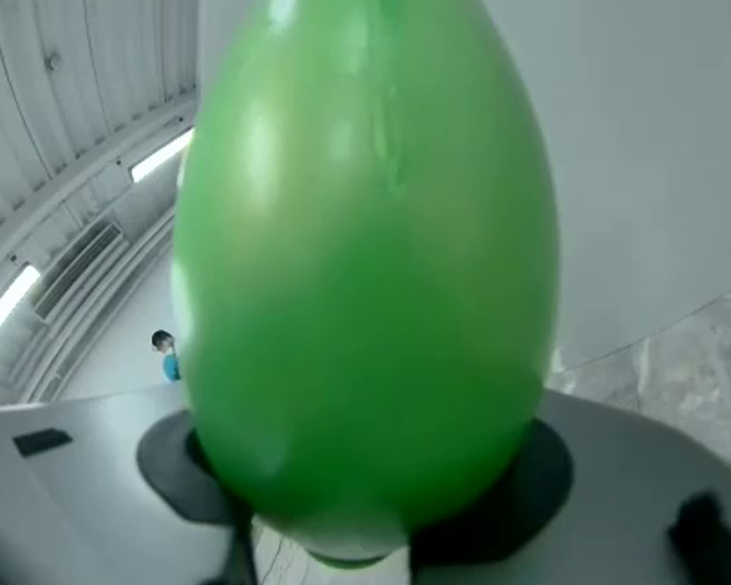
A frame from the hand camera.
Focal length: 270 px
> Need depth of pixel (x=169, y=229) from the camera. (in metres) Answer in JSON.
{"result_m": 3.04}
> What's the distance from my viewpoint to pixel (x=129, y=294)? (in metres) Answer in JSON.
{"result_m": 2.77}
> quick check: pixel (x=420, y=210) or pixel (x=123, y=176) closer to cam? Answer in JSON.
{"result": "pixel (x=420, y=210)"}
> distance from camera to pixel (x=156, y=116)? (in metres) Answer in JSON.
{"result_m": 2.03}
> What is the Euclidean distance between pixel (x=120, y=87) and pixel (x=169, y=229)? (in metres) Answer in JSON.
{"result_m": 1.86}
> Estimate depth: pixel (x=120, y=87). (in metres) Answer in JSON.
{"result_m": 1.52}
